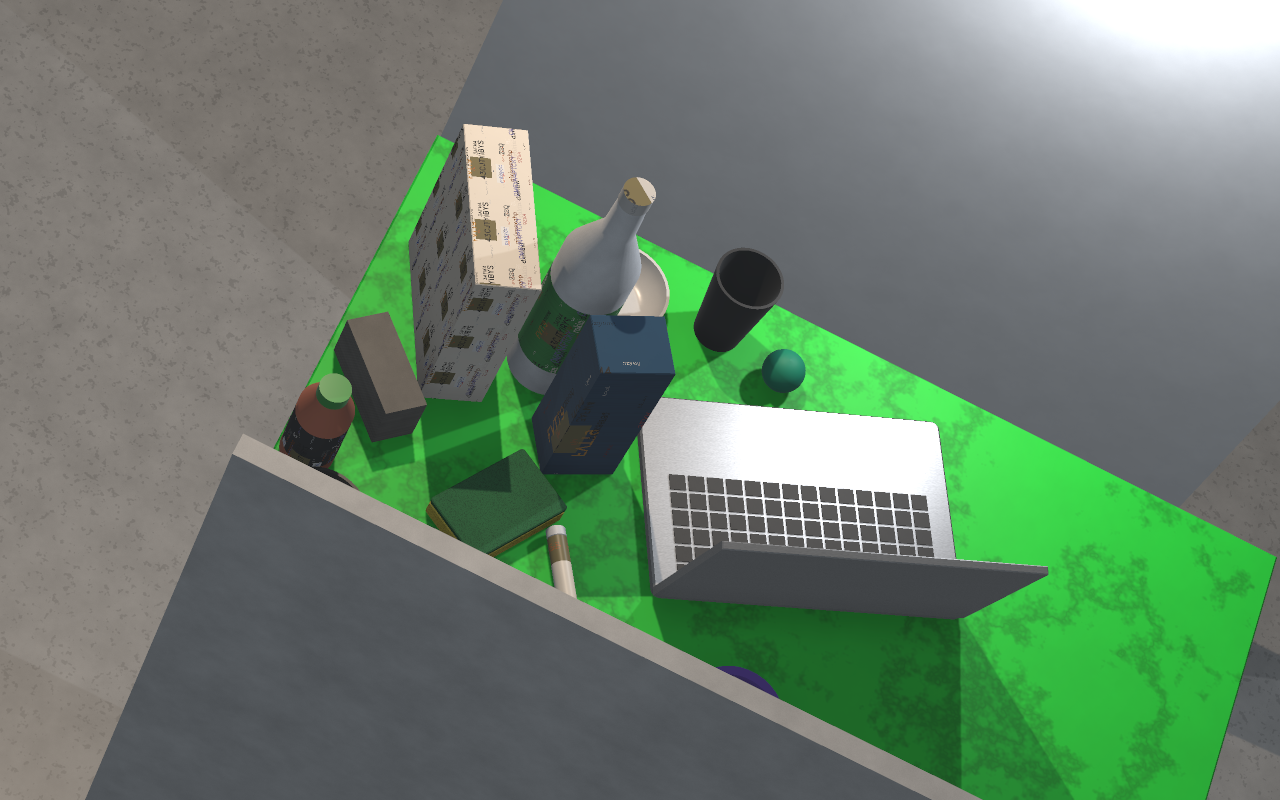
Say which is nearer to the lens: the marker located at (560, 559) or pixel (784, 799).
Answer:
Pixel (784, 799) is closer.
How far is the marker located at (560, 559) away from the box located at (474, 263) (meters)?
Answer:
About 0.29 metres apart.
Pixel (360, 260) farther than pixel (707, 433) by (meters)?
Answer:
About 0.99 metres.
Looking at this photo, what's the depth of the sponge located at (498, 505) (meters)?
Answer:
Its depth is about 3.07 metres.
Report the depth value at the box located at (474, 263). Measure in meters.
Answer:
Somewhere near 2.97 metres.
Pixel (297, 442) — depth (meters)?
Answer:
The camera is 3.02 metres from pixel (297, 442).
Find the depth of pixel (385, 302). Measure in meters.
Answer:
I'd estimate 3.17 metres.
